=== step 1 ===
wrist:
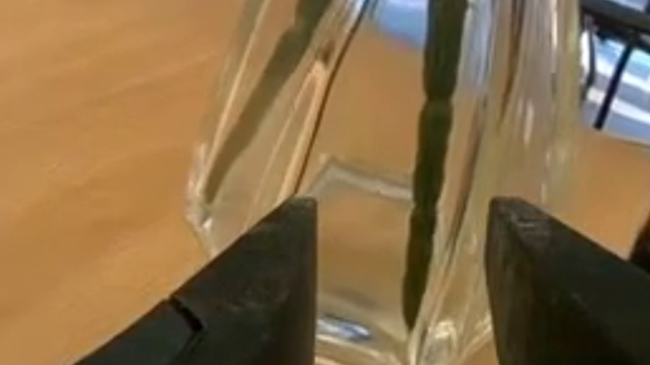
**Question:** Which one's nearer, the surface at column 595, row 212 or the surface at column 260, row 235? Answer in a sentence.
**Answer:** That's the surface at column 260, row 235.

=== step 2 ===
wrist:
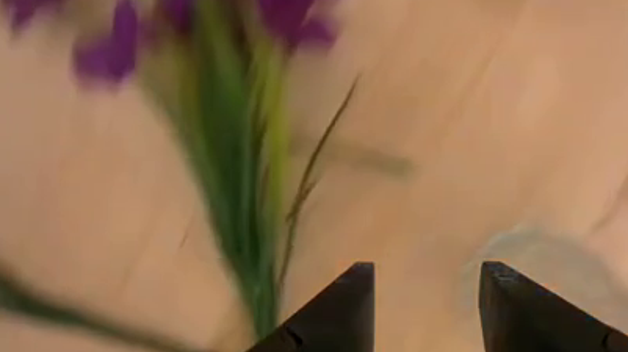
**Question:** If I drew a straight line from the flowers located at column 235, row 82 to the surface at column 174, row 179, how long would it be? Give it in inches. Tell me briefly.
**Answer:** Straight line: 2.0 inches.

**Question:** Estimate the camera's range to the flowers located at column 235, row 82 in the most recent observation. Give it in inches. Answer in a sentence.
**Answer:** I'd estimate 9.1 inches.

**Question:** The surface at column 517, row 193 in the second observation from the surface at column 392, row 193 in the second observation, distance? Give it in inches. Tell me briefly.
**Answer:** roughly 2.5 inches

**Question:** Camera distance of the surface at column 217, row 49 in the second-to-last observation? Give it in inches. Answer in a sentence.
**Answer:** It's roughly 8.4 inches from the lens.

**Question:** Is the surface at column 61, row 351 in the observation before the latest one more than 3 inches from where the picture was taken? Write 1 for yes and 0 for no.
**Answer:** 1

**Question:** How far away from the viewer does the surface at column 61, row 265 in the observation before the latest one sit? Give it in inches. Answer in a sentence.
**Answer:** It's 5.3 inches away.

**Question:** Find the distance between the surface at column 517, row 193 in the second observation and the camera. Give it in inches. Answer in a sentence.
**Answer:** I'd estimate 9.6 inches.

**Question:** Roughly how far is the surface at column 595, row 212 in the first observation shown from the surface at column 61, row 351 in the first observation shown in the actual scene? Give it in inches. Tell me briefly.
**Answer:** roughly 4.5 inches

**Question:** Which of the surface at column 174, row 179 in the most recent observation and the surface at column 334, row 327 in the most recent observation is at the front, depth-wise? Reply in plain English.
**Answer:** the surface at column 334, row 327 in the most recent observation

